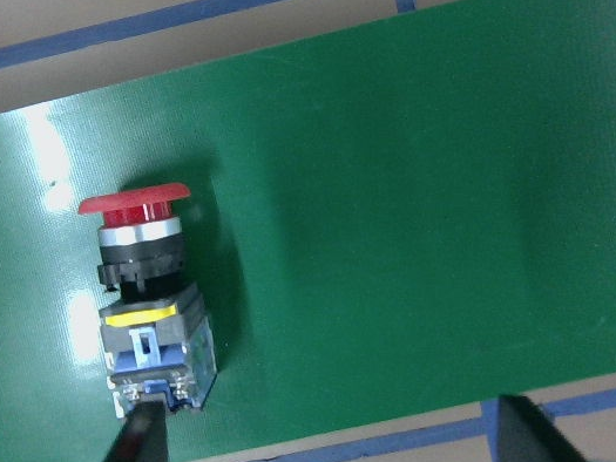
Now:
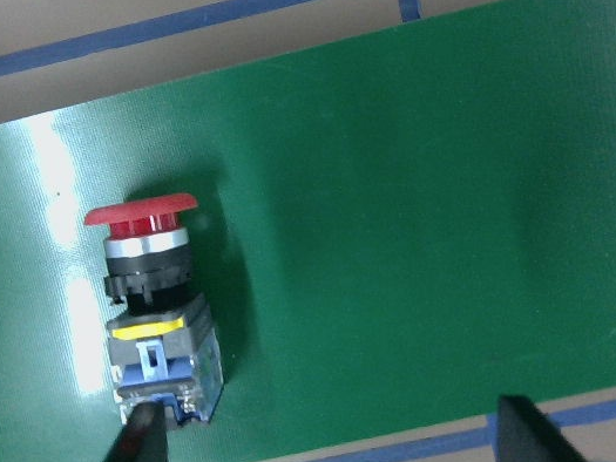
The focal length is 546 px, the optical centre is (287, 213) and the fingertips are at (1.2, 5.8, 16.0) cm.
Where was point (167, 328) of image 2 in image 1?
[159, 315]
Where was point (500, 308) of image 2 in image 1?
[491, 298]
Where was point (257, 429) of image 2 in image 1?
[250, 417]
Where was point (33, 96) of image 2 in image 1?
[32, 88]
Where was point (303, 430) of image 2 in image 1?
[296, 418]
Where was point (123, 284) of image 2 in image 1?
[117, 272]
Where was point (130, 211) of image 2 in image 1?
[124, 200]
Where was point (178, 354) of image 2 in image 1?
[171, 341]
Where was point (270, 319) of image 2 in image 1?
[263, 307]
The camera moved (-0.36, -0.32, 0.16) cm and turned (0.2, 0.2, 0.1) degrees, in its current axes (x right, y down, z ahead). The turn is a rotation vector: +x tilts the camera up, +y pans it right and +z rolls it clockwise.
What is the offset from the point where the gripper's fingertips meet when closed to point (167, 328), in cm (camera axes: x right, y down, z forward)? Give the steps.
Same point in image 1: (159, 315)
Lens distortion: small
Corrected for the turn = (159, 315) rotated by (-0.2, -0.2, -0.1) degrees = (157, 317)
Parallax in y = 317 - 328 = -11 px
Pixels from centre = 317 - 213 = 104 px
Depth = (focal length · move down - pixels from centre · move ahead) / parallax = (546 · (-0.32) - 104 · 0.16) / (-11) = (-174.72 - 16.64) / (-11) = -191.36 / (-11) = 17.4 cm
Right of the camera = (x - centre x) · depth / focal length = (167 - 287) · 17.4 / 546 = -3.8 cm
Down from the camera = (y - centre y) · depth / focal length = (328 - 213) · 17.4 / 546 = 3.7 cm
From the fingertips = (right, down, depth) - fingertips = (-3.8, 3.7, 17.4) - (1.2, 5.8, 16.0) = (-5.0, -2.1, 1.4) cm
Between the fingers? no
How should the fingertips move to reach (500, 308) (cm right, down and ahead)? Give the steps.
Same point in image 1: (491, 298)
Lens distortion: small
Corrected for the turn = (491, 298) rotated by (-0.2, -0.2, -0.1) degrees = (489, 299)
Parallax in x = 489 - 500 = -11 px
Pixels from centre = 489 - 287 = 202 px
Depth = (focal length · move right - pixels from centre · move ahead) / parallax = (546 · (-0.36) - 202 · 0.16) / (-11) = (-196.56 - 32.32) / (-11) = -228.88 / (-11) = 20.8 cm
Right of the camera = (x - centre x) · depth / focal length = (500 - 287) · 20.8 / 546 = 8.1 cm
Down from the camera = (y - centre y) · depth / focal length = (308 - 213) · 20.8 / 546 = 3.6 cm
From the fingertips = (right, down, depth) - fingertips = (8.1, 3.6, 20.8) - (1.2, 5.8, 16.0) = (6.9, -2.2, 4.8) cm
Between the fingers? no
